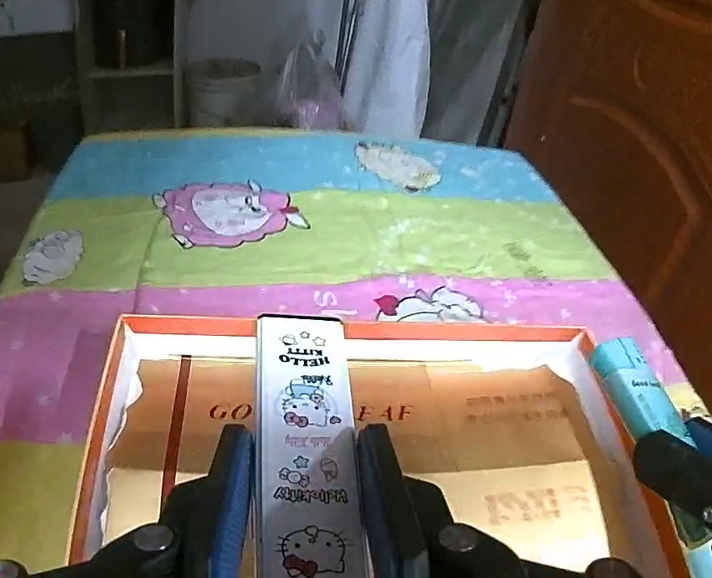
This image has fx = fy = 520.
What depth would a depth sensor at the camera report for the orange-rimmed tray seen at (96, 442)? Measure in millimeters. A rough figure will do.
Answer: 219 millimetres.
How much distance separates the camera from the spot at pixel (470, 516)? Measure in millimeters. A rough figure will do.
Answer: 243 millimetres.
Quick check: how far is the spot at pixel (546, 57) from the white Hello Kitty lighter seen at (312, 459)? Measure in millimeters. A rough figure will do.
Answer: 1126 millimetres.
